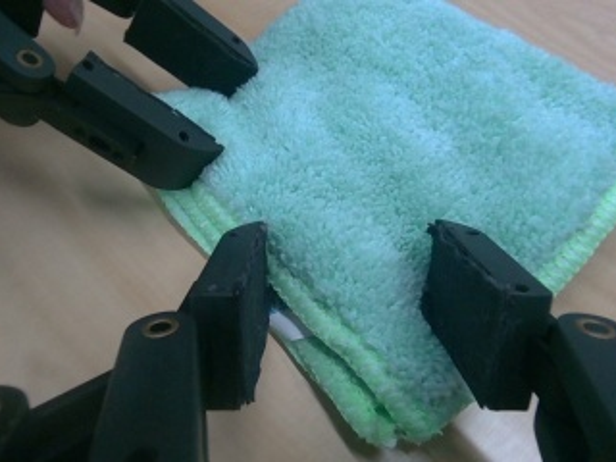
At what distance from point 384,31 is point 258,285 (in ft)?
0.33

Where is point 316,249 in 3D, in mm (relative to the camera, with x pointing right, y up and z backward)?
(2, -4, -95)

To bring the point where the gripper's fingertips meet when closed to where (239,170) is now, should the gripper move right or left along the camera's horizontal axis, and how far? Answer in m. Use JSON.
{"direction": "left", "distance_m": 0.028}

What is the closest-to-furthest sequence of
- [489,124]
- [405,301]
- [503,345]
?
[503,345] → [405,301] → [489,124]

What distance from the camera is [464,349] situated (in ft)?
0.25

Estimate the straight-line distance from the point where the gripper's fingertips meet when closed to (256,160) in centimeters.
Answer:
3.5

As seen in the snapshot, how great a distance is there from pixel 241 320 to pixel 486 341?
0.135 ft

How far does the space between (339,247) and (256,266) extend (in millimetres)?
22

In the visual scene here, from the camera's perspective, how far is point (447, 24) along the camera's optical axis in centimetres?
13.6

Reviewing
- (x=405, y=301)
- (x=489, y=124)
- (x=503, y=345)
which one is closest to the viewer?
(x=503, y=345)

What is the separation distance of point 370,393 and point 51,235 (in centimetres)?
11.0

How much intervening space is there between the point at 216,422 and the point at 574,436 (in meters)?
0.07

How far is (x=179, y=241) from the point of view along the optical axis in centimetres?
12.9

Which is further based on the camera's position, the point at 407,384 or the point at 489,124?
the point at 489,124

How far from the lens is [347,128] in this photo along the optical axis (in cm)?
12.0

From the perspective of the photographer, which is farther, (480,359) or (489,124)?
(489,124)

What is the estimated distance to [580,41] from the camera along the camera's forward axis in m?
0.17

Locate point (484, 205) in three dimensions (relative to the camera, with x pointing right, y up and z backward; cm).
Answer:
(4.3, 0.6, -10.0)

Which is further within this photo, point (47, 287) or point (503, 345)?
point (47, 287)

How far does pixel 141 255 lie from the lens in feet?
0.42

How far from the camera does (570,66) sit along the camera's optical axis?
0.12 metres

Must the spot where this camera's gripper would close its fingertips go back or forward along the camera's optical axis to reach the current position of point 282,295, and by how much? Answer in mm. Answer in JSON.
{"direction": "back", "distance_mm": 18}

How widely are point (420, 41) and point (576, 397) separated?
0.376ft

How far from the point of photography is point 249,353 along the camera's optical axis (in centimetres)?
7.3

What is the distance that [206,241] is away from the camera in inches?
4.42

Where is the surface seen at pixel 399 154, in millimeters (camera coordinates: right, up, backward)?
(24, 20, -111)

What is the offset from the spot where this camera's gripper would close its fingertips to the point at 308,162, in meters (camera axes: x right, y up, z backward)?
(-0.010, 0.025, -0.001)
